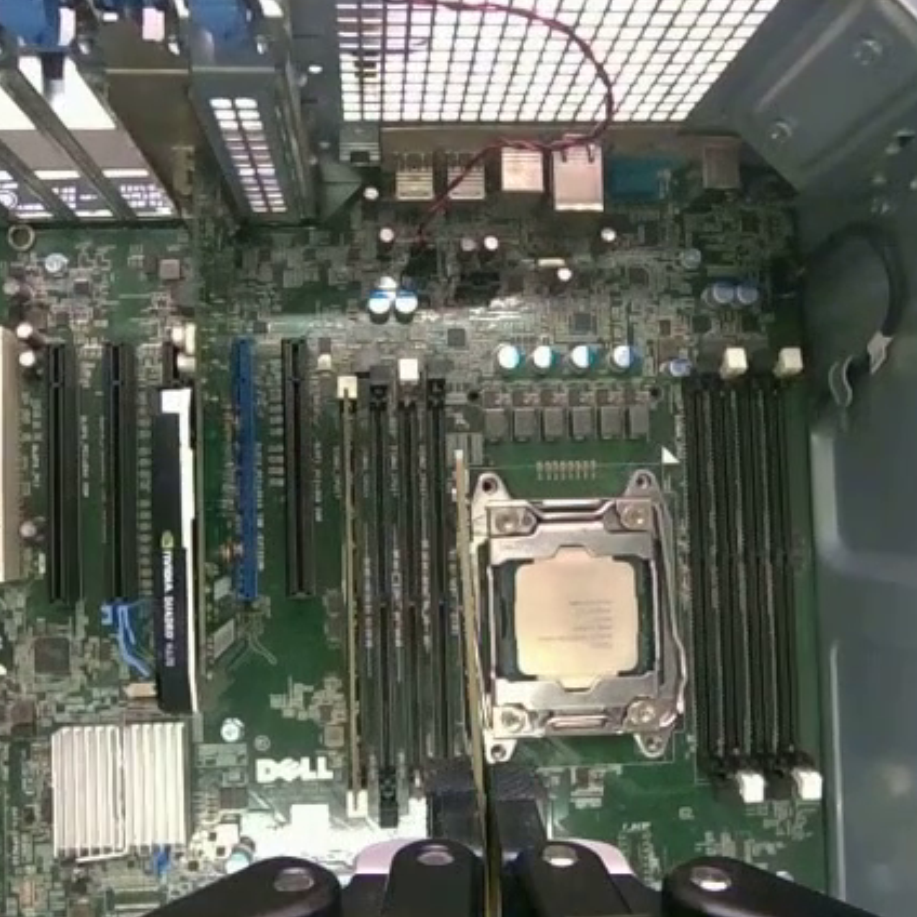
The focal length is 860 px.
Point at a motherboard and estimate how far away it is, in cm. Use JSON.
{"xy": [323, 513], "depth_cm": 30.3}
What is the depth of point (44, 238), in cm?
30.3
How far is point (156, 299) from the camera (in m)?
0.305
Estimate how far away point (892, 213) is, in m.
0.264
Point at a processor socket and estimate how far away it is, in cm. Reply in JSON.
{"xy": [576, 572], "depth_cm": 30.2}
